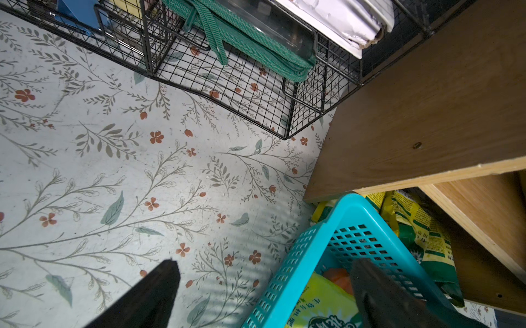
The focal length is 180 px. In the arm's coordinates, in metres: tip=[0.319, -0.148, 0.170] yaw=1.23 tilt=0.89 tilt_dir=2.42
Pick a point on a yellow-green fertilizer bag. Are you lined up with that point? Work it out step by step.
Yellow-green fertilizer bag: at (326, 308)
Where the gripper would land if lowered straight down: (210, 247)
Error right in the image ≈ 0.124 m
Error up in the image ≈ -0.061 m
Image right, in the arm's axes = (cos(yaw), sin(yaw)) = (cos(1.23), sin(1.23)) = (0.334, 0.942)
Image up, in the arm's axes = (-sin(yaw), cos(yaw)) = (-0.942, 0.334)
Move = error right * image right + error up * image up = 0.124 * (0.334, 0.942) + (-0.061) * (-0.942, 0.334) = (0.099, 0.096) m
New position = tip + move = (0.319, -0.148) + (0.099, 0.096) = (0.418, -0.052) m
Distance to move = sqrt(0.099^2 + 0.096^2) = 0.138 m
Lined up (within 0.02 m)? 0.138 >= 0.02, so no
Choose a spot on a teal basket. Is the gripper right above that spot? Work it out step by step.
Teal basket: at (355, 235)
Where the gripper would land if lowered straight down: (210, 247)
Error right in the image ≈ 0.172 m
Error up in the image ≈ 0.012 m
Image right, in the arm's axes = (cos(yaw), sin(yaw)) = (cos(1.23), sin(1.23)) = (0.334, 0.942)
Image up, in the arm's axes = (-sin(yaw), cos(yaw)) = (-0.942, 0.334)
Move = error right * image right + error up * image up = 0.172 * (0.334, 0.942) + 0.012 * (-0.942, 0.334) = (0.046, 0.166) m
New position = tip + move = (0.319, -0.148) + (0.046, 0.166) = (0.365, 0.018) m
Distance to move = sqrt(0.046^2 + 0.166^2) = 0.172 m
Lined up (within 0.02 m)? 0.172 >= 0.02, so no
